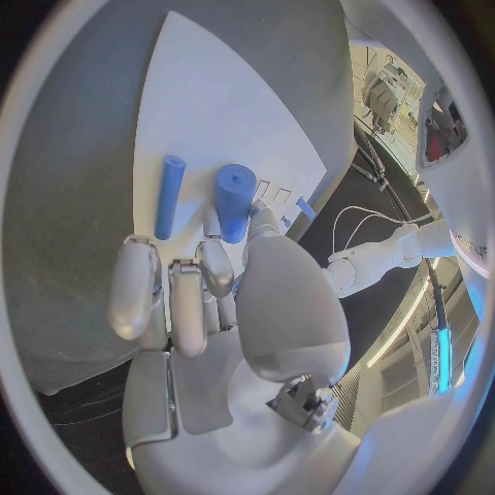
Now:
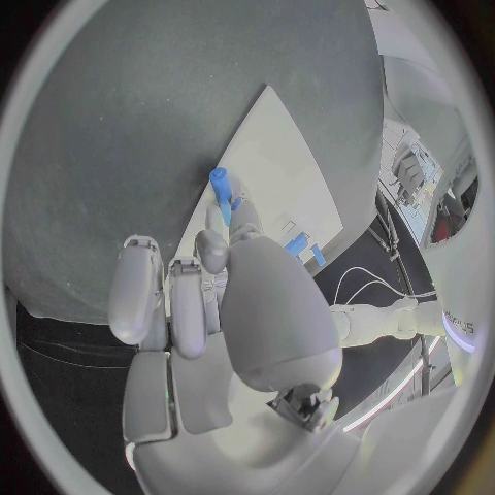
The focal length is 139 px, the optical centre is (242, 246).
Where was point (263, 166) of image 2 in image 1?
[200, 122]
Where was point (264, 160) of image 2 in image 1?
[199, 113]
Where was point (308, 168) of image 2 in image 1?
[268, 106]
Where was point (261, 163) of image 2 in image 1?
[196, 119]
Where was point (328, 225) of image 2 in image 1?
[310, 172]
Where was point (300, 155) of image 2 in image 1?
[251, 91]
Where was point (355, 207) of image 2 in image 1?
[335, 145]
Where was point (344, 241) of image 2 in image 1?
[330, 185]
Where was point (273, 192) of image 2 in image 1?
[228, 152]
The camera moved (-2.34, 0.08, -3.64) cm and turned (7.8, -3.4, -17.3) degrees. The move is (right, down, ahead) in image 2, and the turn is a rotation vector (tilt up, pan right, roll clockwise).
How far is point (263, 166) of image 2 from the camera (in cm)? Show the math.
Match in image 1: (200, 122)
Lens distortion: too large to triangulate
Depth ≈ 12.2 cm
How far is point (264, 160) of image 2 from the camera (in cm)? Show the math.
Match in image 1: (199, 113)
Lens distortion: too large to triangulate
Depth ≈ 11.8 cm
